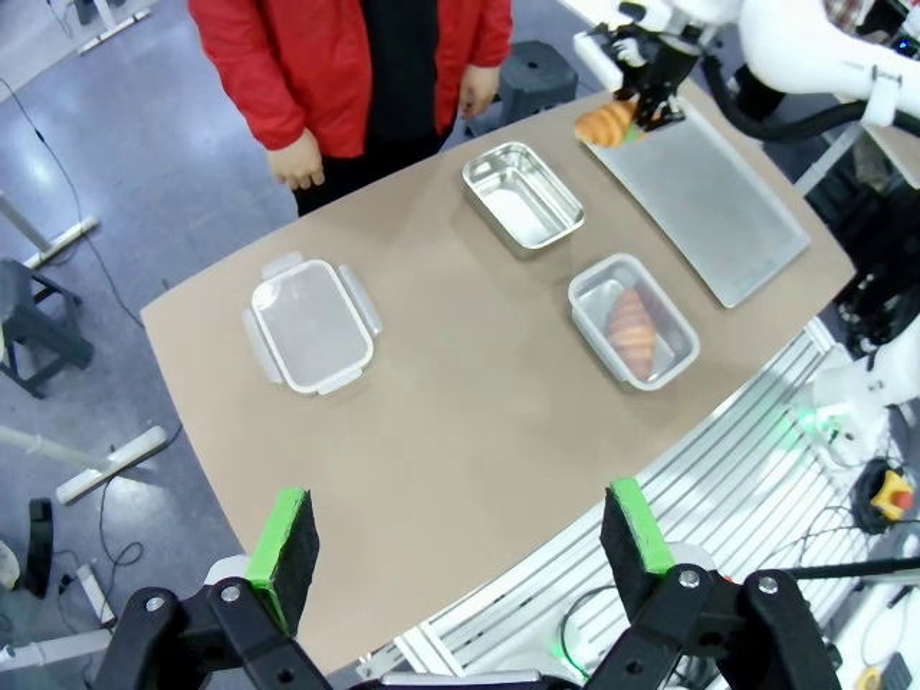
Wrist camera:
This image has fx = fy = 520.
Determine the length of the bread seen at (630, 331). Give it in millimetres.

approx. 114 mm

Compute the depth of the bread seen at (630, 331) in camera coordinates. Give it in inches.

approx. 28.1 in

